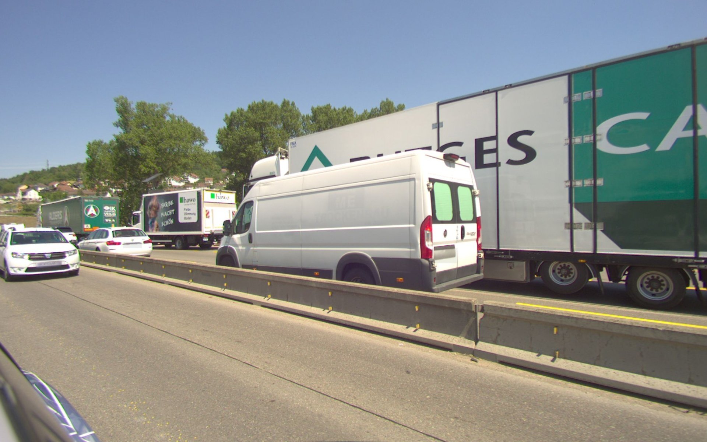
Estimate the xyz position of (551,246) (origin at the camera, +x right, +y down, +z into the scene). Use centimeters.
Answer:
(378, 49, 682)

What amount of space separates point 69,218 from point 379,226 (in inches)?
1320

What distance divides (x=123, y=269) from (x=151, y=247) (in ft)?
12.0

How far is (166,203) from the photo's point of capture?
23180 mm

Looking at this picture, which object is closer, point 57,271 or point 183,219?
point 57,271

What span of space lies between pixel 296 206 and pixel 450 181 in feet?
10.2

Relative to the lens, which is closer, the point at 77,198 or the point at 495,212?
the point at 495,212

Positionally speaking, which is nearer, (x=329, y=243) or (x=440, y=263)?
(x=440, y=263)

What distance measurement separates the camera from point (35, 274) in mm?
12258

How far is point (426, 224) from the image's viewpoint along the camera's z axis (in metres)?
5.18

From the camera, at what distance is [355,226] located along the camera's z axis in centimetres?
601

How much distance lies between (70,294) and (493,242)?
895 cm

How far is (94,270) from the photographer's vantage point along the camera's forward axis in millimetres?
13092

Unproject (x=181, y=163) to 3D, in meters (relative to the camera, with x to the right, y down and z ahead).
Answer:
(-28.41, -9.26, 62.58)

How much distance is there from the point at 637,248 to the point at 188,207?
21.5 m

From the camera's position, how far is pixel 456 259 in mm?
5130

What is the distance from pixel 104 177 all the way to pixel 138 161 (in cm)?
650

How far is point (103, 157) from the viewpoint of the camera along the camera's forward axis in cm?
6044

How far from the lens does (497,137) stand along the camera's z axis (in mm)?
7371

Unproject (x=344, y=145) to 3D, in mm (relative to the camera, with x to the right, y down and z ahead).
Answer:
(-87, -1986, 10137)

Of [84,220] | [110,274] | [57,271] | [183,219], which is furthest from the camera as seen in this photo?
[84,220]

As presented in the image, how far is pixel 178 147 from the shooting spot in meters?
66.0

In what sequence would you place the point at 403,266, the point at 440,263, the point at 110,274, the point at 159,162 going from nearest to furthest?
the point at 440,263
the point at 403,266
the point at 110,274
the point at 159,162
